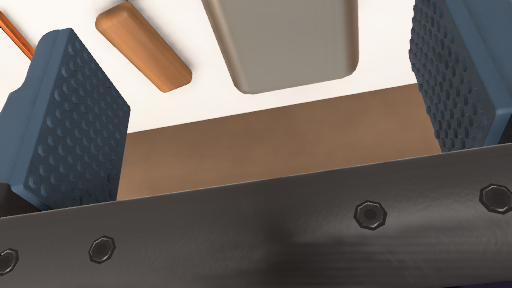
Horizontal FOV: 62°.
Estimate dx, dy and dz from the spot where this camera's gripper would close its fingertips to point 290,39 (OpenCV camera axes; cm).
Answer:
(3.9, -8.1, 32.6)

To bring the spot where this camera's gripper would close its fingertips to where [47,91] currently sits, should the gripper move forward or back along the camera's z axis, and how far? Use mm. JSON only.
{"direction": "back", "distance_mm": 22}

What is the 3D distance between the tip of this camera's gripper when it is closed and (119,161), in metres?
0.056

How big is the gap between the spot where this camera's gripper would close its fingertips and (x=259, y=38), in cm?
33.3

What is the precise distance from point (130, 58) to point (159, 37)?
0.173ft

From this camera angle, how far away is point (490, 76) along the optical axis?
80 millimetres

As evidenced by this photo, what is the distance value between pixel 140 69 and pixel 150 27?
71 mm

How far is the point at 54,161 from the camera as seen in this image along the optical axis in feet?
0.333

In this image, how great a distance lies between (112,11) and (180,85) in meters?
0.152

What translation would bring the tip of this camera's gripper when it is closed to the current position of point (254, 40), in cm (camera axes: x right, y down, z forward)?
(0.0, -8.0, 32.5)

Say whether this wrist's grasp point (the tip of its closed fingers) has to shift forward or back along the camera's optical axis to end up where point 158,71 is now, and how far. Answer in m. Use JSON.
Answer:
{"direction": "forward", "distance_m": 0.509}

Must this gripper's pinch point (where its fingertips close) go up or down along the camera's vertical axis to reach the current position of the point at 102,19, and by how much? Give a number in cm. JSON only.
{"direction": "up", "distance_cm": 13.5}

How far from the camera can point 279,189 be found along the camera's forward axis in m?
0.068

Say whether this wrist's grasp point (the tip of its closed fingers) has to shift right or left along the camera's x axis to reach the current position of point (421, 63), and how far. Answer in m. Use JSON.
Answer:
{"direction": "right", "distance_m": 0.049}

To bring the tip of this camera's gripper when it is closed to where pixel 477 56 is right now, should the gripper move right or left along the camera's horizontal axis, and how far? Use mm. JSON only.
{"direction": "right", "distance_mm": 45}

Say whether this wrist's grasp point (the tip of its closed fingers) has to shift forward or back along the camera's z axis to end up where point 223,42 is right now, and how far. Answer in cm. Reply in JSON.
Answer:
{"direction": "forward", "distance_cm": 33.0}

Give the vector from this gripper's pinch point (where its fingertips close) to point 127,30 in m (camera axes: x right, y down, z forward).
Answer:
(-0.172, -0.123, 0.443)

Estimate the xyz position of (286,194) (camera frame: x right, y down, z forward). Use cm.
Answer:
(0.5, 0.8, 6.8)

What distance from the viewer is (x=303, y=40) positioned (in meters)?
0.456

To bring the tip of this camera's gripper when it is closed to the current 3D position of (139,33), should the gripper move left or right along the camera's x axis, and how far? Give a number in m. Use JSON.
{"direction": "left", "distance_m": 0.157}
